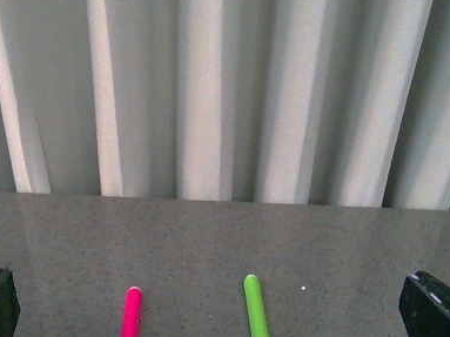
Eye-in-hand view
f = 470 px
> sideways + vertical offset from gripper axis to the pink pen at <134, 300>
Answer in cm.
Left 3.6 cm / down 25.8 cm.
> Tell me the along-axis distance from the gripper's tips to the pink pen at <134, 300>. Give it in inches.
10.2 in.
